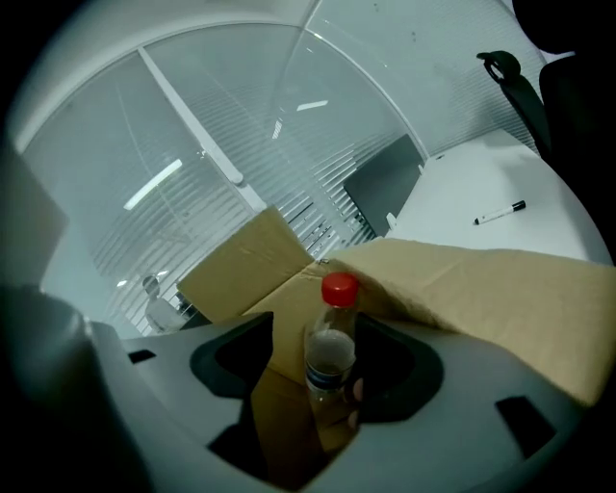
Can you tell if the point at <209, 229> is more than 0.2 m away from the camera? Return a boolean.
true
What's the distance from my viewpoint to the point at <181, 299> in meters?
0.286 m
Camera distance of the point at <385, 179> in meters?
0.522 m
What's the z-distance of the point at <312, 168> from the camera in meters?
0.424 m
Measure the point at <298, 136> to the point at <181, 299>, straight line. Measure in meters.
0.590 m
